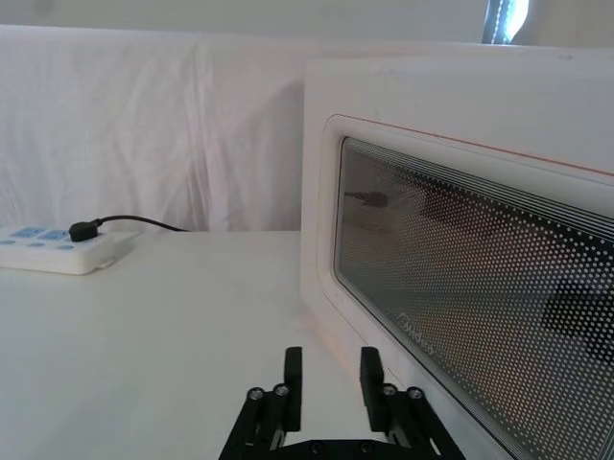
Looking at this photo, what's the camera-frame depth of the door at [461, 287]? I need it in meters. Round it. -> 0.21 m
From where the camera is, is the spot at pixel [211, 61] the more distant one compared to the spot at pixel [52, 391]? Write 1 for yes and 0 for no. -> 1
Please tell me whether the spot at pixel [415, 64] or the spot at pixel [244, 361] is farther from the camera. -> the spot at pixel [244, 361]
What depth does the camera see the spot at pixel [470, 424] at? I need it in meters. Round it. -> 0.21 m
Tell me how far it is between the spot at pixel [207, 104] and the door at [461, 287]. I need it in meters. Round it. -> 0.53 m
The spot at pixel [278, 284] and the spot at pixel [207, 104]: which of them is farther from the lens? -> the spot at pixel [207, 104]
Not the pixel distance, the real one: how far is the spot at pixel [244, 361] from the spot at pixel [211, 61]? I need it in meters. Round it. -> 0.47 m
